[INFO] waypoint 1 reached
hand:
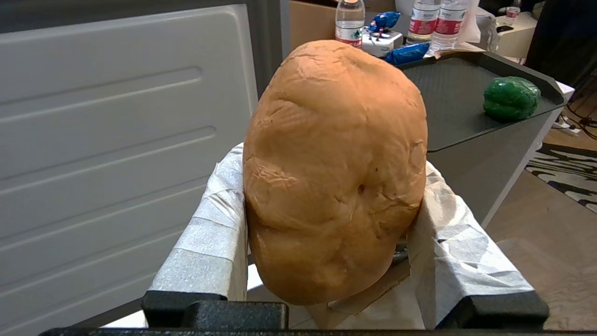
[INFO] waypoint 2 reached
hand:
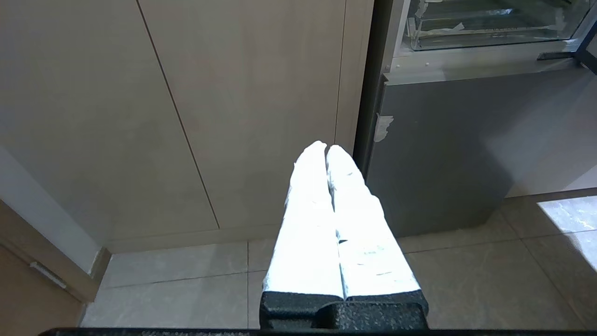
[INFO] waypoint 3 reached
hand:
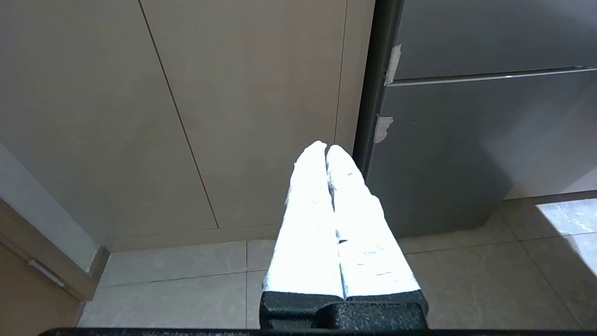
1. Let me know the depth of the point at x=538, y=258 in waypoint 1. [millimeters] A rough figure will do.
~1318 millimetres
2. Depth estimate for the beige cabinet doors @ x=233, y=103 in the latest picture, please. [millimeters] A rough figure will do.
~883 millimetres
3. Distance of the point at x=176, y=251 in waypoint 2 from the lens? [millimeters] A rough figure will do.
~1392 millimetres
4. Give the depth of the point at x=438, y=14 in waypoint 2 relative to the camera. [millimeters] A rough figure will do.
~765 millimetres
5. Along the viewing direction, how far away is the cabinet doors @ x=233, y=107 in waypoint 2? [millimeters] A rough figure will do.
~890 millimetres
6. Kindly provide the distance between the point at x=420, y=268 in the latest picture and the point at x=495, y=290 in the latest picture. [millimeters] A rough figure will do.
~293 millimetres
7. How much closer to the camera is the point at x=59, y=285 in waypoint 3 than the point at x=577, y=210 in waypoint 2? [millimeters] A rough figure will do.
355 millimetres
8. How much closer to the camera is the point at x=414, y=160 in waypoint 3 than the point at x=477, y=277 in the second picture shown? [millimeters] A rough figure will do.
238 millimetres
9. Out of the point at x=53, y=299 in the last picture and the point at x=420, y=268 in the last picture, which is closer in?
The point at x=53, y=299 in the last picture
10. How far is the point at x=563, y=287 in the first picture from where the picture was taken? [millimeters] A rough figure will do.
~1217 millimetres
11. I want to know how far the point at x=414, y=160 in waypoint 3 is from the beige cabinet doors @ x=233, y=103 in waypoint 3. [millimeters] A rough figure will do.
~610 millimetres
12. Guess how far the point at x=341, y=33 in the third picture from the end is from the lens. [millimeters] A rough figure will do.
~692 millimetres
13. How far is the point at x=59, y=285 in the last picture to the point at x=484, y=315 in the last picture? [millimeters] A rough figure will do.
~1580 millimetres
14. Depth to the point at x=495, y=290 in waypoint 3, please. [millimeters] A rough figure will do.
~1220 millimetres
